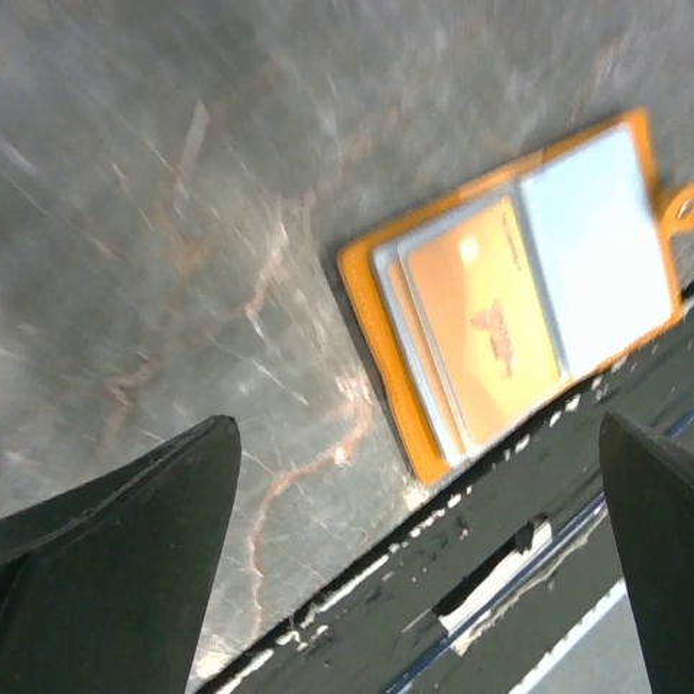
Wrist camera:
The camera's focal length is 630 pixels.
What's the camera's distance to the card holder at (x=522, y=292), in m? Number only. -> 0.256
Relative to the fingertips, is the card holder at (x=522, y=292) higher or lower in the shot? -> higher
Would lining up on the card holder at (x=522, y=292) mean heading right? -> yes
